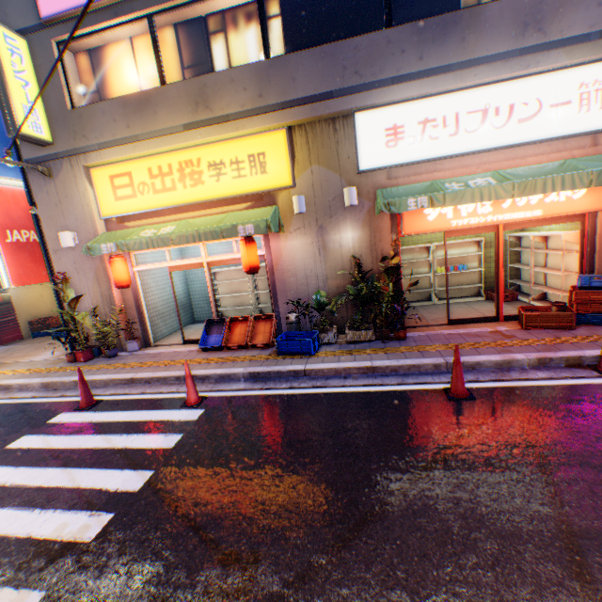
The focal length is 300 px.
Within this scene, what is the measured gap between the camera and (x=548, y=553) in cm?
248

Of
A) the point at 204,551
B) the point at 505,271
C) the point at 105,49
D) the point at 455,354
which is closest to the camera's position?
the point at 204,551

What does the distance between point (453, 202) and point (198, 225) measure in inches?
237

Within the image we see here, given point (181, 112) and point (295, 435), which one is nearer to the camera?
point (295, 435)

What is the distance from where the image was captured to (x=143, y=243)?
7.58 metres

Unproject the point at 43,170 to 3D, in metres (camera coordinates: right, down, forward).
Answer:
(-7.02, -3.55, 8.21)

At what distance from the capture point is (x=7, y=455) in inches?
193

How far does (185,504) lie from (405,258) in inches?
367

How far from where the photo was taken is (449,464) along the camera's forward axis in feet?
11.6

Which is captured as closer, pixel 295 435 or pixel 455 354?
pixel 295 435

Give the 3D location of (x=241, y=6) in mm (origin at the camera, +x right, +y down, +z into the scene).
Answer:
(-1453, -7175, 7324)

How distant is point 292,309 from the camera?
7824mm

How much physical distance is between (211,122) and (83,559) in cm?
823

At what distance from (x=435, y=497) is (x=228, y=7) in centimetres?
1059

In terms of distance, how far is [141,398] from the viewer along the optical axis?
6.36m

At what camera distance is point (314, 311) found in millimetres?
8227

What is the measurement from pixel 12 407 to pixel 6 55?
27.2 feet

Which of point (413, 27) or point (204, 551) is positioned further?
point (413, 27)

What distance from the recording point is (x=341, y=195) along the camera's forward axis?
7.50 metres

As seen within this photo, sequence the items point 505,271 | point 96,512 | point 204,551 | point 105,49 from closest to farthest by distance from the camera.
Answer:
1. point 204,551
2. point 96,512
3. point 105,49
4. point 505,271

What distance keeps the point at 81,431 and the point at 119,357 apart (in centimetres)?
365

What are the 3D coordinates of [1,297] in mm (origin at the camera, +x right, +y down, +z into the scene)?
(-12418, -136, 12477)

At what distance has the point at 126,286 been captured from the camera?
28.7ft
